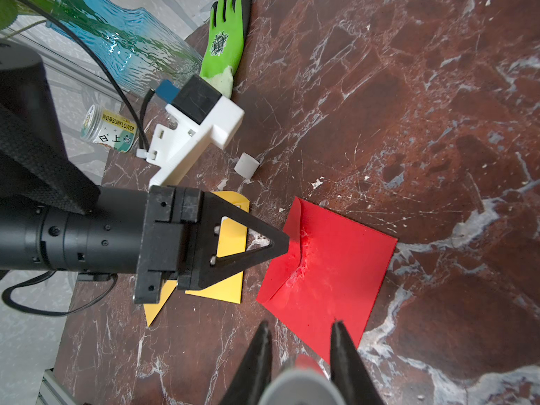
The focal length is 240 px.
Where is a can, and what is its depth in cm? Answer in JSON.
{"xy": [107, 130], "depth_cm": 54.7}
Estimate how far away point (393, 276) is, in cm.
18.4
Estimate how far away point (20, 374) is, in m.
0.543
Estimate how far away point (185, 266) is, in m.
0.167
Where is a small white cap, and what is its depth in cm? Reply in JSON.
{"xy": [247, 165], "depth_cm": 28.8}
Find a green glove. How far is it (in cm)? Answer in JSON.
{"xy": [229, 14], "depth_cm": 40.5}
